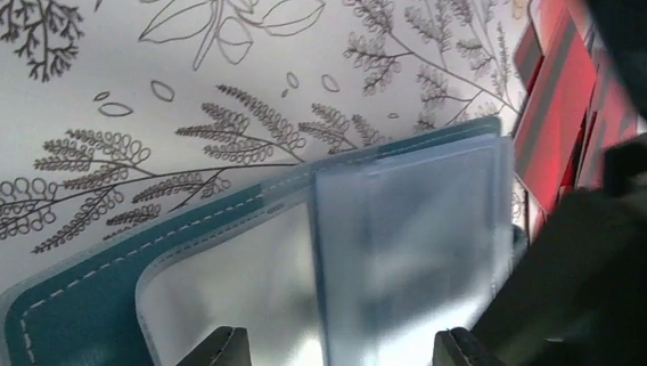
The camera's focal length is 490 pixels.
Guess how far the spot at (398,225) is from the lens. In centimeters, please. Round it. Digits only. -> 14
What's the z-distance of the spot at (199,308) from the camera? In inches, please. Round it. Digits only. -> 4
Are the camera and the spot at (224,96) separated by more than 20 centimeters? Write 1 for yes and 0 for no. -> 0
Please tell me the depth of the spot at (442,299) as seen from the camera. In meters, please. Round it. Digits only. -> 0.16
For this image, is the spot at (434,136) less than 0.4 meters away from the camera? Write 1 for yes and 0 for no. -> 1
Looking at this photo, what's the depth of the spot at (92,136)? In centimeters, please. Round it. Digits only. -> 9
